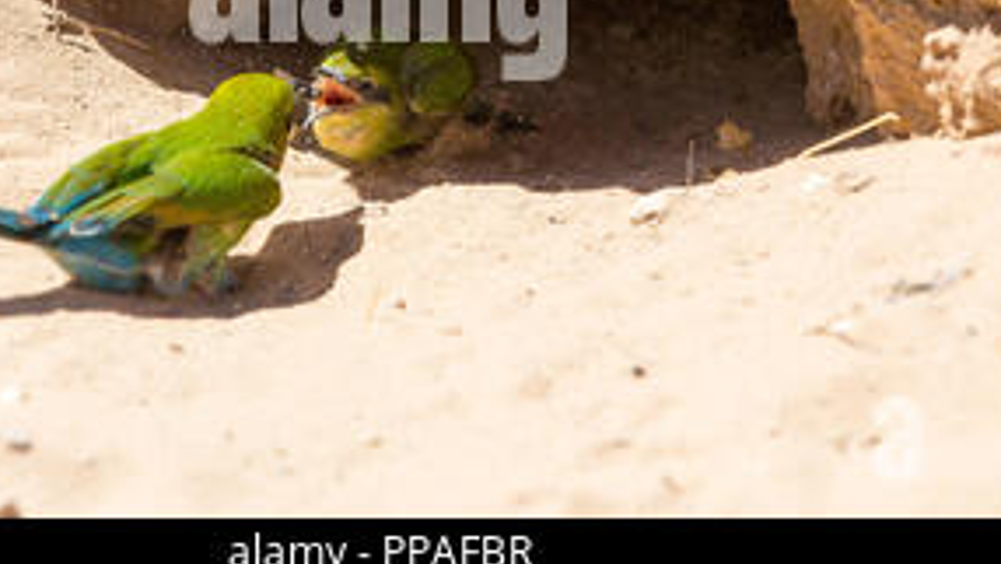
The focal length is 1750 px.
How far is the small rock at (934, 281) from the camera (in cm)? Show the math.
Opposite edges: (889, 292), (969, 272)
Physical size ≈ 13.8 cm
Apparent size = √((969 - 889)² + (292 - 272)²) = 82 px
Distance from the camera = focal length · physical size / apparent size = 1750 · 13.8 / 82 = 294.5 cm
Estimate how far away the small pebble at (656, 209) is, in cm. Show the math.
Opposite edges: (630, 222), (684, 191)
Physical size ≈ 13.7 cm
Apparent size = √((684 - 630)² + (222 - 191)²) = 62 px
Distance from the camera = focal length · physical size / apparent size = 1750 · 13.7 / 62 = 386.7 cm
